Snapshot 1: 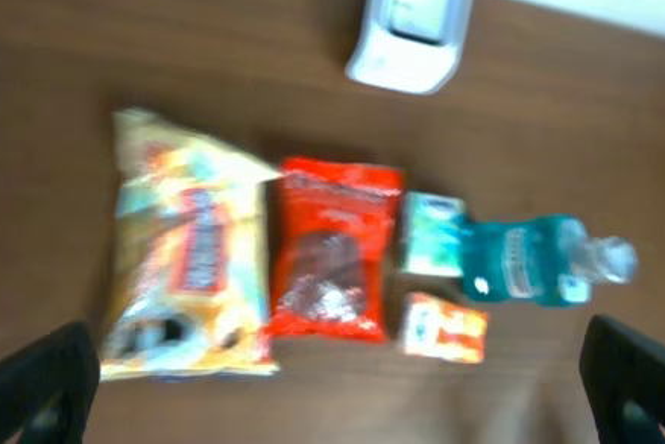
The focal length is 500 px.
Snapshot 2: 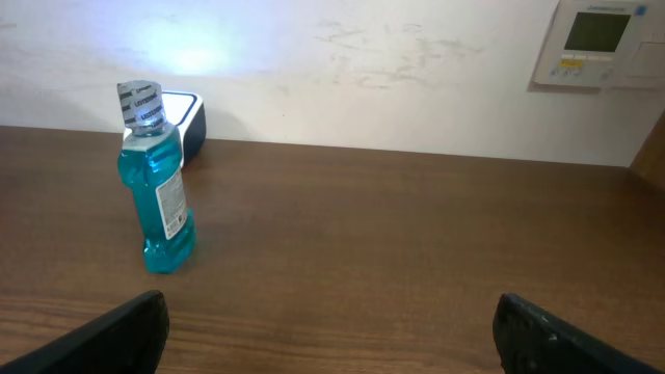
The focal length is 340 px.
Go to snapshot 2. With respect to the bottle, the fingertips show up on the right side of the frame.
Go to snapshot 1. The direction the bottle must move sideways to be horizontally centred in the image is left.
